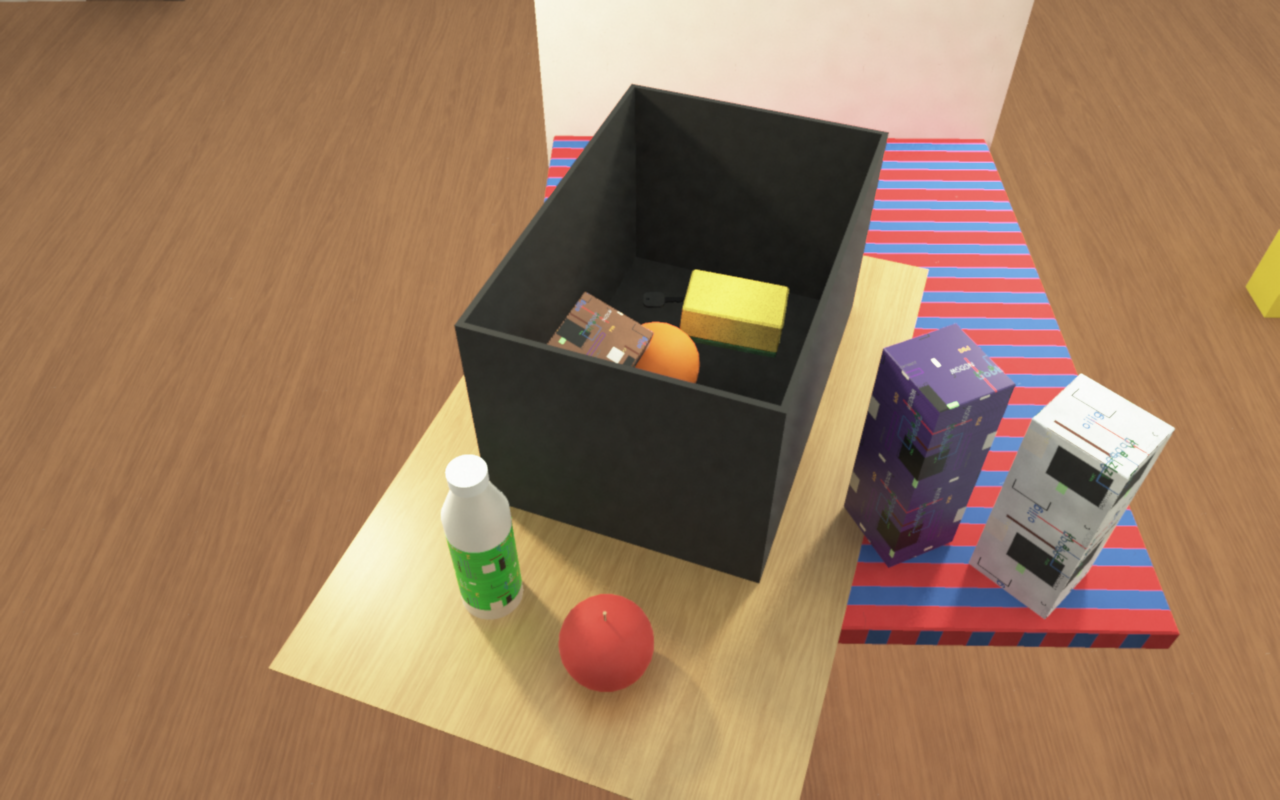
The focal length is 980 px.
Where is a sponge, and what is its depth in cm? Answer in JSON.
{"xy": [734, 313], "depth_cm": 88.8}
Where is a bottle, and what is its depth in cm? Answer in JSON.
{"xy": [481, 540], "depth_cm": 73.6}
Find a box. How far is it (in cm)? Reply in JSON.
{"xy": [924, 441], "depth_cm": 73.4}
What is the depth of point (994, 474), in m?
0.924
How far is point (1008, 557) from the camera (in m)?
0.813
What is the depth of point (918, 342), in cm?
75.1
